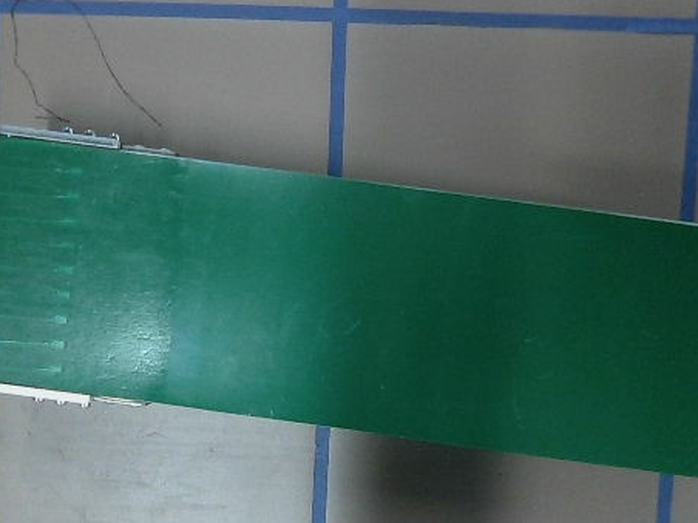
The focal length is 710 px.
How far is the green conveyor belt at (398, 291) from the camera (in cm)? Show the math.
Real span ≈ 14.8 cm
Edges: (380, 433), (412, 188)
Span in pixels = √((412 − 380)² + (433 − 188)²) = 247 px
Distance from the camera = focal length × real span / span in pixels = 710 × 14.8 / 247 = 42.5 cm
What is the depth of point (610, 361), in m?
0.43
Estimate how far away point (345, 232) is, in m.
0.43
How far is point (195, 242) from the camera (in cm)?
42.8
